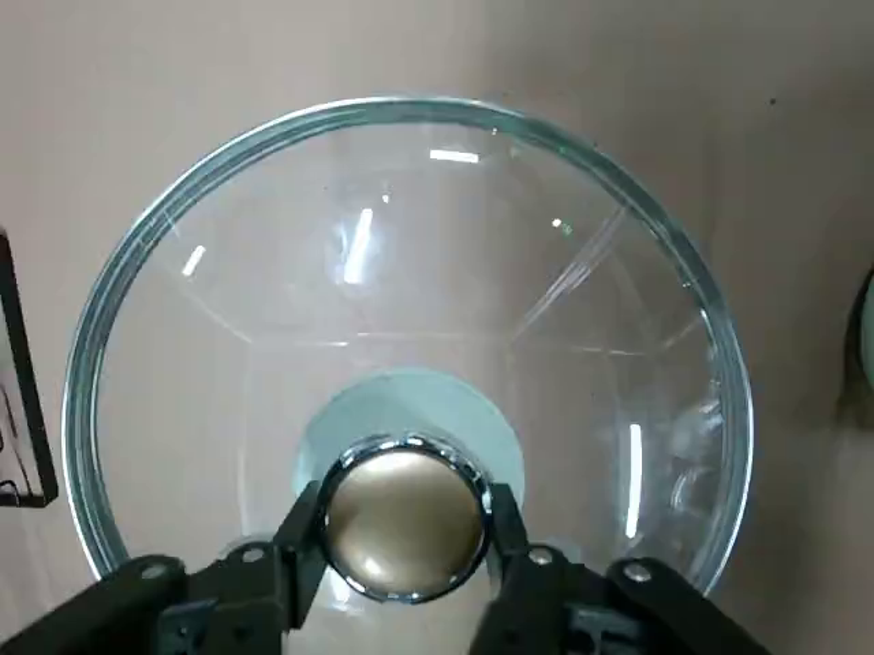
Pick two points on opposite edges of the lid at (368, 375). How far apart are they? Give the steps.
Actual size ≈ 24.7 cm
Edge pixels: (68, 375), (744, 375)
Size in pixels = 744 − 68 = 676 px
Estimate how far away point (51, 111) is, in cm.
35.7
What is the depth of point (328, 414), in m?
0.167
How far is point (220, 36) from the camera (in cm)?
34.1
